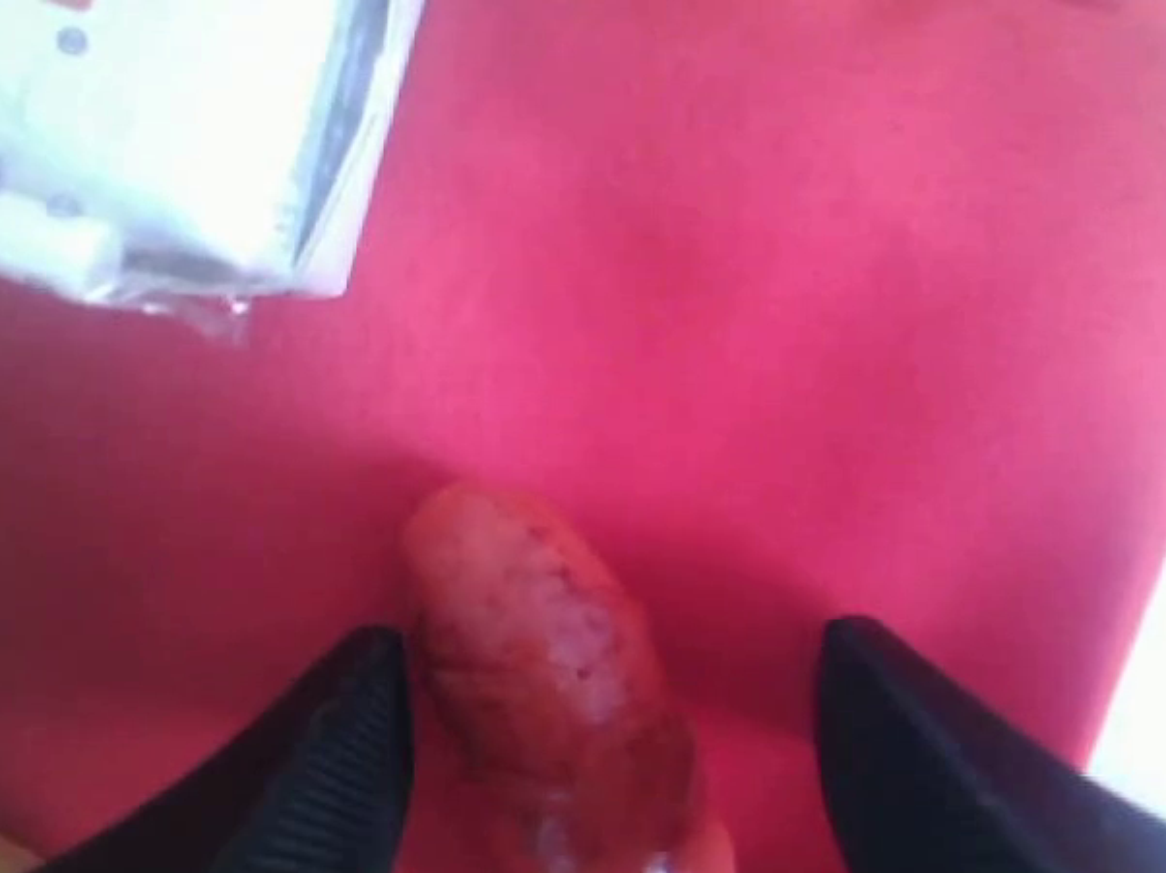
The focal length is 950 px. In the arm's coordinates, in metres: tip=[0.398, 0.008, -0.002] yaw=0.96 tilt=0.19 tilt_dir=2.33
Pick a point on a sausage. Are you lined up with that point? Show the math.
Sausage: at (547, 680)
Spot straight below the gripper: (613, 694)
Offset right in the image: about -0.008 m
Offset up in the image: about 0.008 m
Image right, in the arm's axes = (cos(yaw), sin(yaw)) = (cos(0.96), sin(0.96)) = (0.574, 0.819)
Image up, in the arm's axes = (-sin(yaw), cos(yaw)) = (-0.819, 0.574)
Move = offset right * image right + offset up * image up = -0.008 * (0.574, 0.819) + 0.008 * (-0.819, 0.574) = (-0.011, -0.002) m
Target = tip + move = (0.398, 0.008) + (-0.011, -0.002) = (0.387, 0.006) m
Length of the move = sqrt((-0.011)^2 + (-0.002)^2) = 0.011 m
Lined up (within 0.02 m)? 0.011 < 0.02, so yes
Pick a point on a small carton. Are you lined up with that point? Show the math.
Small carton: at (179, 134)
Spot straight below the gripper: (613, 694)
Offset right in the image: about -0.038 m
Offset up in the image: about 0.063 m
Image right, in the arm's axes = (cos(yaw), sin(yaw)) = (cos(0.96), sin(0.96)) = (0.574, 0.819)
Image up, in the arm's axes = (-sin(yaw), cos(yaw)) = (-0.819, 0.574)
Move = offset right * image right + offset up * image up = -0.038 * (0.574, 0.819) + 0.063 * (-0.819, 0.574) = (-0.073, 0.005) m
Target = tip + move = (0.398, 0.008) + (-0.073, 0.005) = (0.325, 0.013) m
Length of the move = sqrt((-0.073)^2 + 0.005^2) = 0.073 m
Lined up (within 0.02 m)? 0.073 >= 0.02, so no
